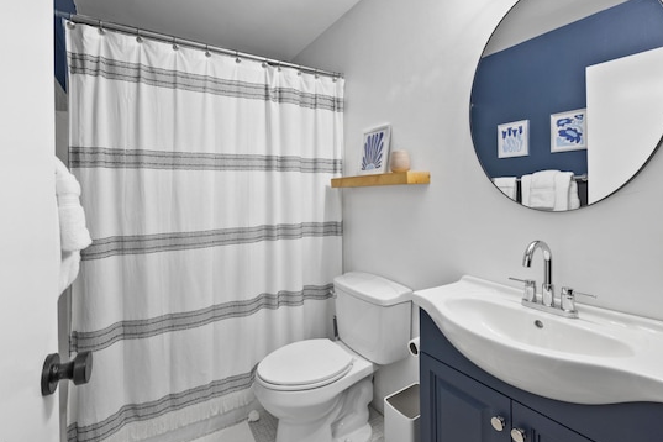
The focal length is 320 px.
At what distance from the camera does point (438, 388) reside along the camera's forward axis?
1.16 meters

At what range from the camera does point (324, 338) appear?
6.44 ft

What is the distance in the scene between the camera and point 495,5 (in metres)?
1.24

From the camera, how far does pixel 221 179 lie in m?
1.69

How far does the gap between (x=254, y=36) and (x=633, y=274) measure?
2.38 m

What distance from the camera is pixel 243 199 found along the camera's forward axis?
5.78 ft

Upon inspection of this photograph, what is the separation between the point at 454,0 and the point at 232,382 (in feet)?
7.14

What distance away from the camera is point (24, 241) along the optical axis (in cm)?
47

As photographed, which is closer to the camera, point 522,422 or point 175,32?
point 522,422

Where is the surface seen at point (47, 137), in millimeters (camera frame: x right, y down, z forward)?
(-559, -164, 585)

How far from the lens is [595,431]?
0.78 m

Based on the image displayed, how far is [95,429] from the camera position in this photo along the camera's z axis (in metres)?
1.40

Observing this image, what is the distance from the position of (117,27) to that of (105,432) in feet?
6.05

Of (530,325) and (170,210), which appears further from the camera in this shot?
(170,210)

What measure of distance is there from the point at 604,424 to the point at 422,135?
1191 millimetres

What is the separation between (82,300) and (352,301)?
1254 millimetres

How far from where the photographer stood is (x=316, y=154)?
2008 mm

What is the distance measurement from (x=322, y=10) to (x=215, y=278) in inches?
68.4

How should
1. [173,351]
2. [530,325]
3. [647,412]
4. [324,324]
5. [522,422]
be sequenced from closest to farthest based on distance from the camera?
[647,412] < [522,422] < [530,325] < [173,351] < [324,324]

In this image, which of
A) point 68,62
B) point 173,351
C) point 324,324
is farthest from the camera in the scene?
point 324,324

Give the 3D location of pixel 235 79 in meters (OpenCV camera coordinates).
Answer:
(-0.53, -0.78, 1.68)

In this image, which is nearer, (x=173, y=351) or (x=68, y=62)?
(x=68, y=62)

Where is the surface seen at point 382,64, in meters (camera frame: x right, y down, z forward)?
(0.27, -0.87, 1.74)
